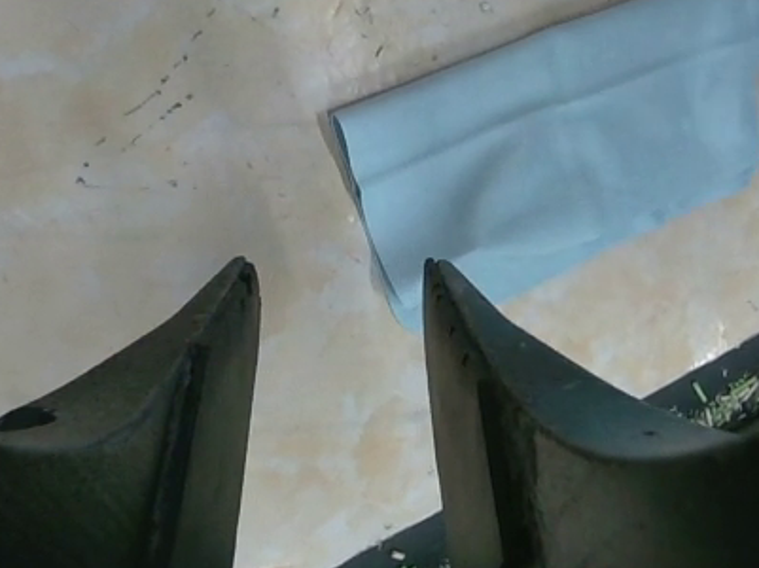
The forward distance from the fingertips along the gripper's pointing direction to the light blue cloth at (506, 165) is 0.055 metres.
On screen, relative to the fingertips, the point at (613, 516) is lower.
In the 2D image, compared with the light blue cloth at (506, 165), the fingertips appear lower.
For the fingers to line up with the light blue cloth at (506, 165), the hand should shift 0.045 metres right.
